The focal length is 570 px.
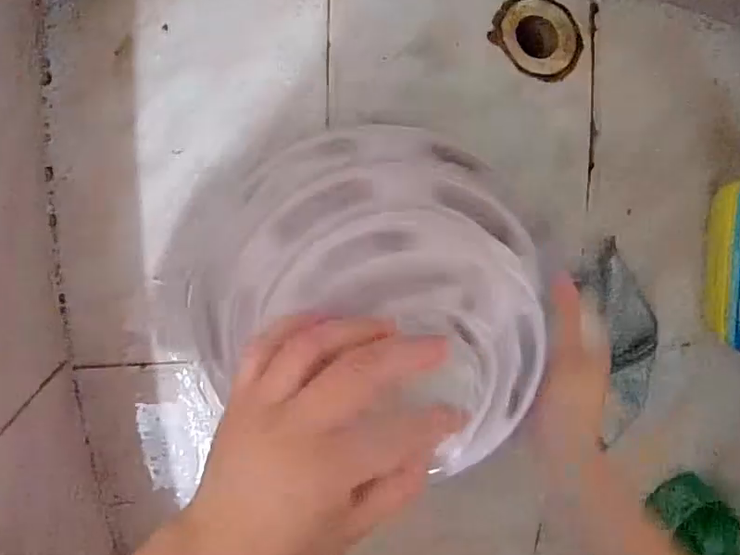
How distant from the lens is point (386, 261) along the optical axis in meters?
0.276

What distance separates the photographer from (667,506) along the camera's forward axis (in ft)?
1.507

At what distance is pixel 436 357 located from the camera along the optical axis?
24.4cm

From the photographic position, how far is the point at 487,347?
0.271m

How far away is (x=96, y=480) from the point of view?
409 millimetres

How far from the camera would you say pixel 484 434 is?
0.966ft

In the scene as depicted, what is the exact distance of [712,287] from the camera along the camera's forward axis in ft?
1.420

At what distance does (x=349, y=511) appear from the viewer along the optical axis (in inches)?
8.58

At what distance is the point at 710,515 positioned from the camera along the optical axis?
0.466 m
